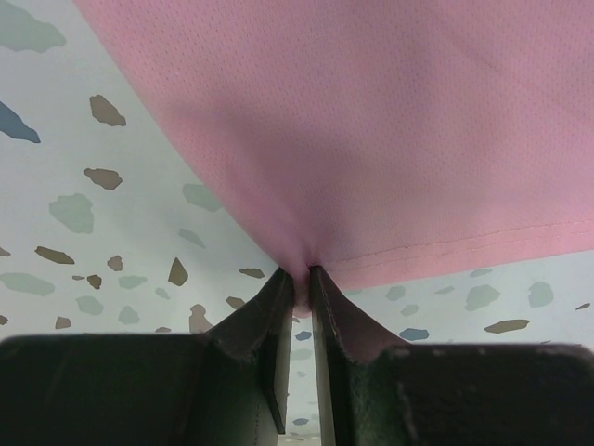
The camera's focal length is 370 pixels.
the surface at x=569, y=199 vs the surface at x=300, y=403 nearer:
The surface at x=569, y=199
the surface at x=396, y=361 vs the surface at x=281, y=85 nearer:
The surface at x=396, y=361
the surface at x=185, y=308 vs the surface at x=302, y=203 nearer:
The surface at x=302, y=203
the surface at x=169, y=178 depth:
11.7 centimeters
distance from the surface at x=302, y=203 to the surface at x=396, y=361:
8.8 centimeters
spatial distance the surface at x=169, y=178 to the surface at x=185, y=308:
7.6 centimeters
